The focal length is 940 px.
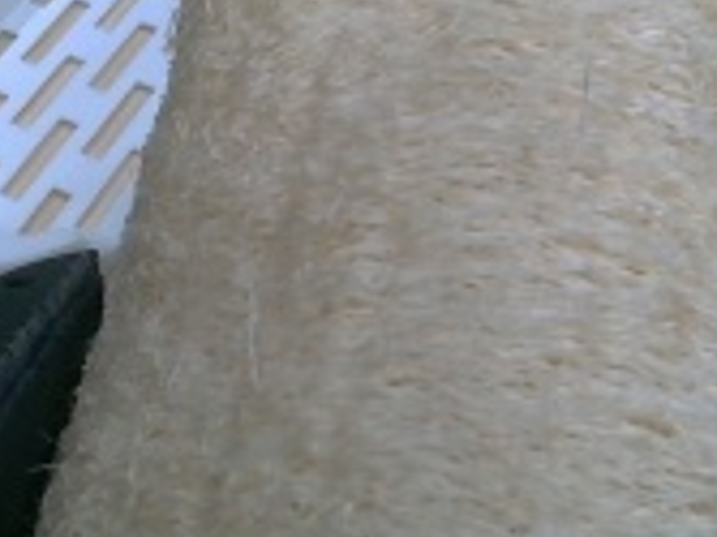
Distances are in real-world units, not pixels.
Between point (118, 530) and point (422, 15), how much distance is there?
0.141ft

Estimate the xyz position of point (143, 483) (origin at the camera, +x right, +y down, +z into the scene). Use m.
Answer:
(-0.014, 0.014, 0.061)

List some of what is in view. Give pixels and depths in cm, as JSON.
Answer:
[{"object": "white rack", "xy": [49, 62], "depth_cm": 20.4}, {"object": "loofah sponge", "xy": [478, 298], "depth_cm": 6.0}]

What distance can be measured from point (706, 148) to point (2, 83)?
17.0 cm

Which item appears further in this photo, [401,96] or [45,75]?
[45,75]

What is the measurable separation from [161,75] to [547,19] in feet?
0.481

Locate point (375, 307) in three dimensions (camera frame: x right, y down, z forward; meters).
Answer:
(0.001, 0.002, 0.061)

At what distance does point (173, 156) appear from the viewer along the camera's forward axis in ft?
0.243

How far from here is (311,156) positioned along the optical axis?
67 millimetres

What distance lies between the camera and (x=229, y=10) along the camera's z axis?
77mm

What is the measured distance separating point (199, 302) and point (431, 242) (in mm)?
17

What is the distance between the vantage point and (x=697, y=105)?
71 millimetres

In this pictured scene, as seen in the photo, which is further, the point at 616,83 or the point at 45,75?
the point at 45,75

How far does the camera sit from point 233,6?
0.252 feet

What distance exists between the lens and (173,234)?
0.070 metres

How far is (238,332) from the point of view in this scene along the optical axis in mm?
63

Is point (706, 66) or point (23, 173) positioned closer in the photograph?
point (706, 66)

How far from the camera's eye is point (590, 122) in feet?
0.219
